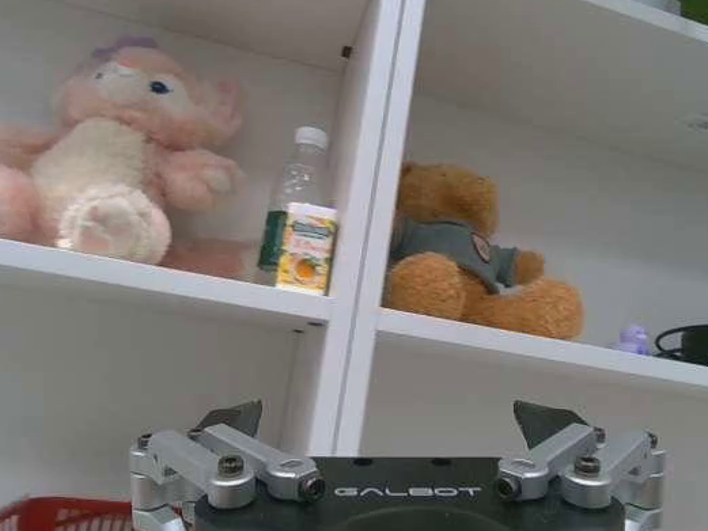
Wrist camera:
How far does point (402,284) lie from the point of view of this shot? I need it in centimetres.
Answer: ~44.8 centimetres.
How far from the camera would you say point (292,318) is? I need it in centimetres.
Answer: ~44.1 centimetres.
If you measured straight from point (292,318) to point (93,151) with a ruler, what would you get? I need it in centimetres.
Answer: ~25.0 centimetres.
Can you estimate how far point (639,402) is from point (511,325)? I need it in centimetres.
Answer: ~34.9 centimetres.
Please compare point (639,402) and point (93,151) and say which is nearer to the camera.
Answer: Point (93,151).
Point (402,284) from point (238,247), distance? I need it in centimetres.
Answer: ~22.2 centimetres.
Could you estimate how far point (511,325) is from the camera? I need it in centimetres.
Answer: ~50.7 centimetres.
